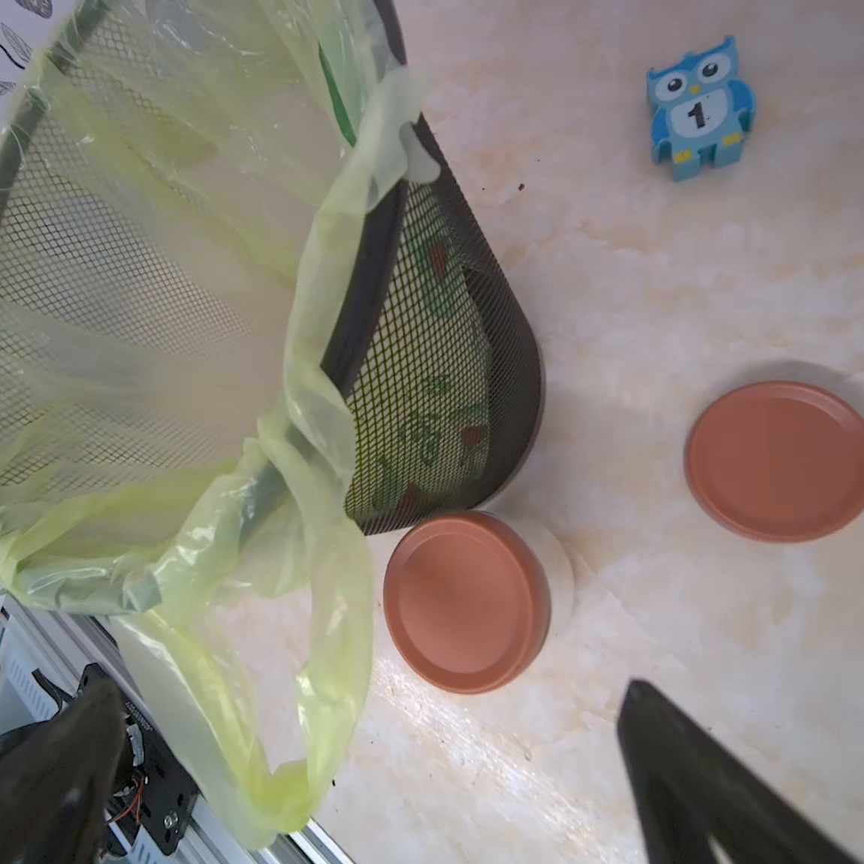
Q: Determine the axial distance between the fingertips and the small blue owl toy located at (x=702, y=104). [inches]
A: 12
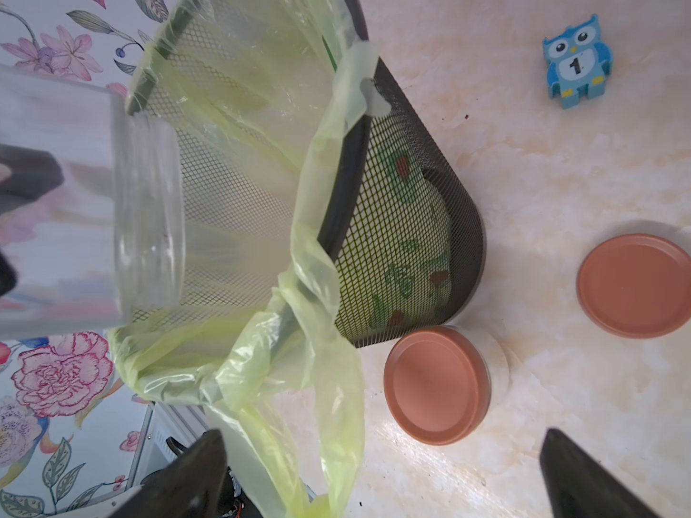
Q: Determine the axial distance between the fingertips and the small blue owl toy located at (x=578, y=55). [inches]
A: 12
